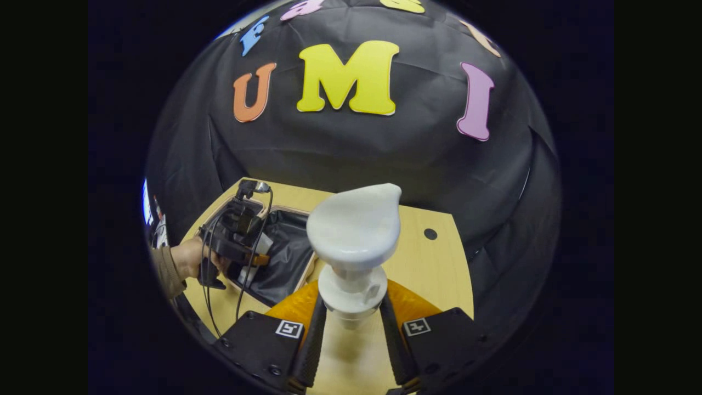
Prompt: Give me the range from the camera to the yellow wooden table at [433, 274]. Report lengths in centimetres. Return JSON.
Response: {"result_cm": 43.6}

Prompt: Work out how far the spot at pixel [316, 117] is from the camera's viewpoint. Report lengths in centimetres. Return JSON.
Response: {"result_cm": 55.6}

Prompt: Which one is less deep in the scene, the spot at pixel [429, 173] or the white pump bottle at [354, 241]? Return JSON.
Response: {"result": "white pump bottle at [354, 241]"}

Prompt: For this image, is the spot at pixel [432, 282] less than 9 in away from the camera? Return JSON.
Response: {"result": false}

